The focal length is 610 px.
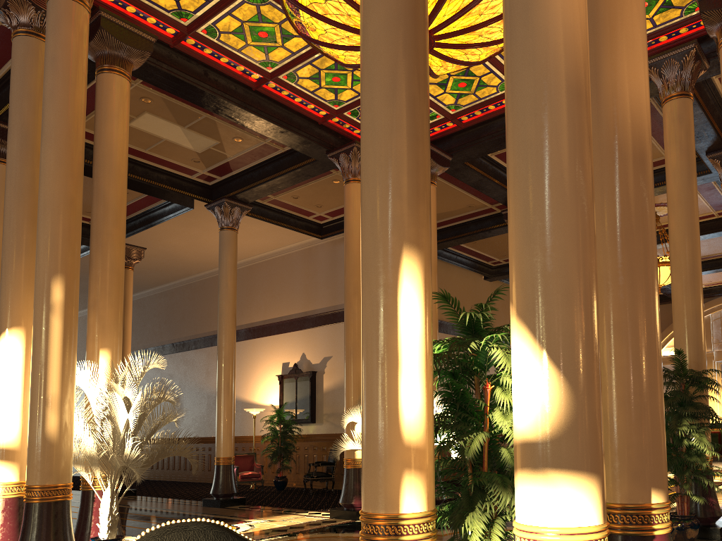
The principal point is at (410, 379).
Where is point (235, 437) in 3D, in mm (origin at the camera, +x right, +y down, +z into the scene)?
(-4829, 1629, 17150)

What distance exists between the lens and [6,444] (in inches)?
226

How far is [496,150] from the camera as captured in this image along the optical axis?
1009 cm

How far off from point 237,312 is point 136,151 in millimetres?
7290

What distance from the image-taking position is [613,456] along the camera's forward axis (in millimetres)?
2969

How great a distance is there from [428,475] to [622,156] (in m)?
1.84

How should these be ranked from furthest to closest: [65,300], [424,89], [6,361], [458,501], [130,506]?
[130,506]
[6,361]
[65,300]
[458,501]
[424,89]

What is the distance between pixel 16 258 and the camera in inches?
233

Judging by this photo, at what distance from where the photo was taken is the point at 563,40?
2.42m

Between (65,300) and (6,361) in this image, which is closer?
(65,300)

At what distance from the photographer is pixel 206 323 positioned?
18420 millimetres

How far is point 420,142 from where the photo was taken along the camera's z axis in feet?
9.76

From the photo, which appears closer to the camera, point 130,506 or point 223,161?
point 223,161

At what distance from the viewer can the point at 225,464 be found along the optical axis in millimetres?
11566

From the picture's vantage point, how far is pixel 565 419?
2.29 m

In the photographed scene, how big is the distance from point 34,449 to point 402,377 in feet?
13.2

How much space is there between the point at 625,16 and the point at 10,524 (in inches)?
247

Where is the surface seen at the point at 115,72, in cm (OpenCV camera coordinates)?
(-329, -339, 677)

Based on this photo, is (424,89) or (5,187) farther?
(5,187)

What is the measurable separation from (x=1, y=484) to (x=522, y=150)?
223 inches

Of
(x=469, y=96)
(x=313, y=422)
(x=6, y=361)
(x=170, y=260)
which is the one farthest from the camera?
(x=170, y=260)

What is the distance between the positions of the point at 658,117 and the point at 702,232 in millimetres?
5966

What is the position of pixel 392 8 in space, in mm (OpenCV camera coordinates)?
(-107, -1806, 2977)
